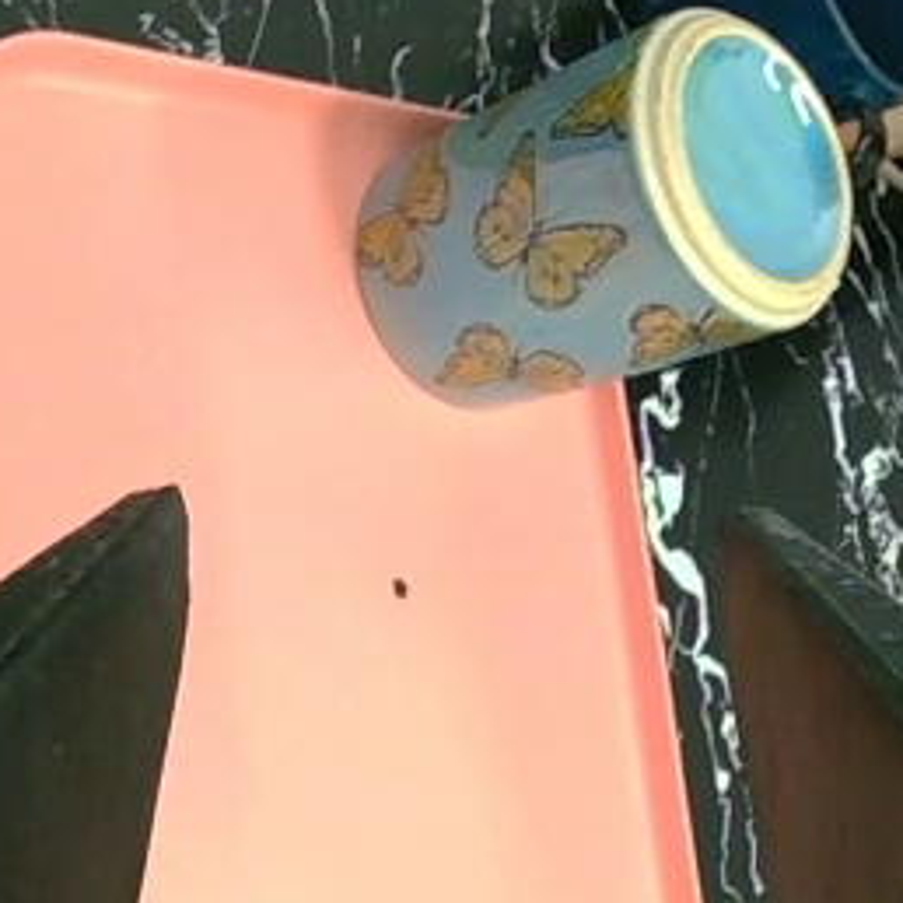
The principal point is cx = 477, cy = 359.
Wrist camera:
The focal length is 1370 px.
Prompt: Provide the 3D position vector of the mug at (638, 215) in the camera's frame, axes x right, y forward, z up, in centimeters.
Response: 3.8, 31.9, 3.4

